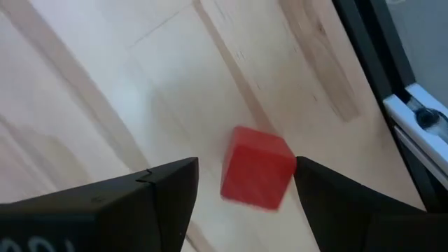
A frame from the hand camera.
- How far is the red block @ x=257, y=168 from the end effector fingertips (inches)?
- 0.5in.
